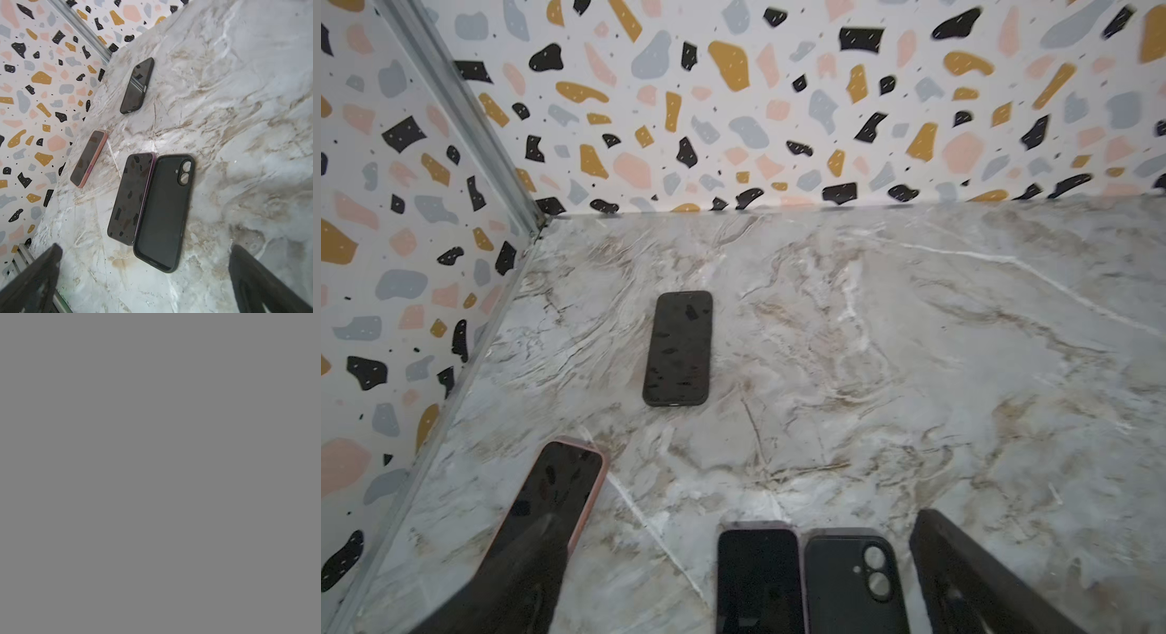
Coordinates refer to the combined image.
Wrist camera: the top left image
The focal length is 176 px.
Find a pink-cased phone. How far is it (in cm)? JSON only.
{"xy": [88, 158], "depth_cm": 45.8}
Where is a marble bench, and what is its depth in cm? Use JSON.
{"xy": [278, 136], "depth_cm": 20.5}
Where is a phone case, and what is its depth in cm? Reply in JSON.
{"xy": [165, 211], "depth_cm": 25.7}
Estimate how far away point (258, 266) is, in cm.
7.5
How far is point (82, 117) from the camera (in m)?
0.687
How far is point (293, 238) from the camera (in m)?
0.162
